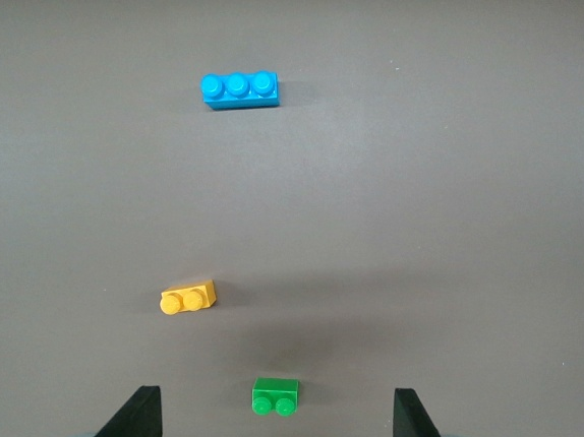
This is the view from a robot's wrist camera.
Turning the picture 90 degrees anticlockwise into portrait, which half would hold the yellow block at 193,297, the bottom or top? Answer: Bottom
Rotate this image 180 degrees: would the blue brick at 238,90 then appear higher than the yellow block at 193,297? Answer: No
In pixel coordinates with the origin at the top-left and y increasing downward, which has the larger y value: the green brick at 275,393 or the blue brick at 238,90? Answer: The green brick
